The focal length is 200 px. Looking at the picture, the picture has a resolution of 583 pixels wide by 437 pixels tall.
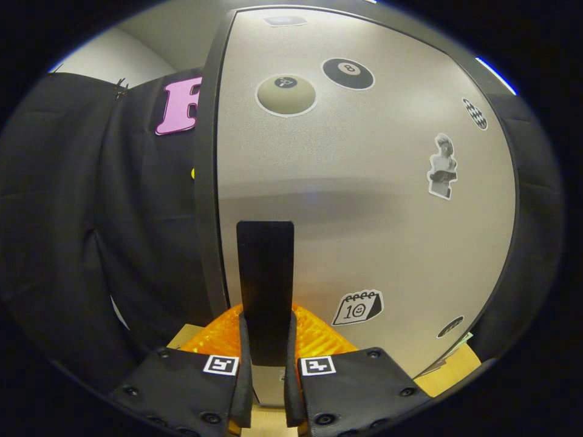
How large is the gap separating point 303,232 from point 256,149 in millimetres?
76

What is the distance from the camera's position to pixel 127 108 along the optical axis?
20.87 inches

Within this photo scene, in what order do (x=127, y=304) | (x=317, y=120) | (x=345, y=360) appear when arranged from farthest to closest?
(x=127, y=304) → (x=317, y=120) → (x=345, y=360)

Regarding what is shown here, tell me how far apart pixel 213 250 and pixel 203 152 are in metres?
0.088

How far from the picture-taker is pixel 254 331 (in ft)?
0.337

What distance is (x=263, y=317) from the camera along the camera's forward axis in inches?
4.01

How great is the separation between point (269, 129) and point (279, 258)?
0.102m

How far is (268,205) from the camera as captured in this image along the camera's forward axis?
0.429ft

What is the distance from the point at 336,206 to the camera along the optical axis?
137 millimetres

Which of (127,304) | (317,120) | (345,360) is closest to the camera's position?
(345,360)

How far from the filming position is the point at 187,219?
0.630m

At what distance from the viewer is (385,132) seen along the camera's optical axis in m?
0.128

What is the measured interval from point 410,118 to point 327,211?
0.124 m

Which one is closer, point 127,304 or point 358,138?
point 358,138

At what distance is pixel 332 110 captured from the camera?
126mm

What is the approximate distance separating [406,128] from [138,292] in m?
0.993

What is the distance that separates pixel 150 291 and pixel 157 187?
49.8cm

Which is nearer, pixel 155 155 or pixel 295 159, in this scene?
pixel 295 159

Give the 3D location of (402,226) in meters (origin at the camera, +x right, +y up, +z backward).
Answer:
(0.091, -0.007, -0.141)

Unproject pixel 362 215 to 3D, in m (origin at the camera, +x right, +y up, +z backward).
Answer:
(0.053, 0.003, -0.139)

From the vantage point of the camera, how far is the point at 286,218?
5.19 inches

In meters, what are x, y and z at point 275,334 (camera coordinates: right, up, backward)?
(-0.008, -0.083, -0.103)

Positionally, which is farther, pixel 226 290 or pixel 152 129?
pixel 152 129
